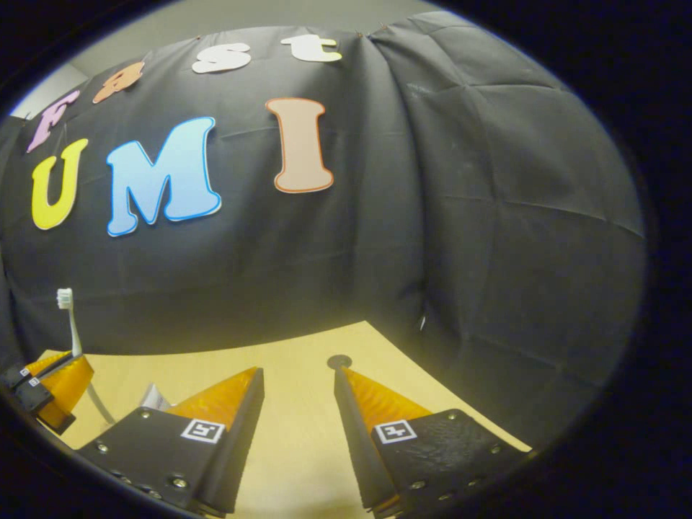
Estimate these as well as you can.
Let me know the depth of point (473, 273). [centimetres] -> 56.0 centimetres
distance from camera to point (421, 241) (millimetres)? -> 672 millimetres
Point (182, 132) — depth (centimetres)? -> 38.5 centimetres
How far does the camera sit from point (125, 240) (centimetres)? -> 37.4 centimetres
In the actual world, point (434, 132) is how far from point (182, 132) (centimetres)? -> 67.6 centimetres
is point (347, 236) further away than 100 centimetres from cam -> no
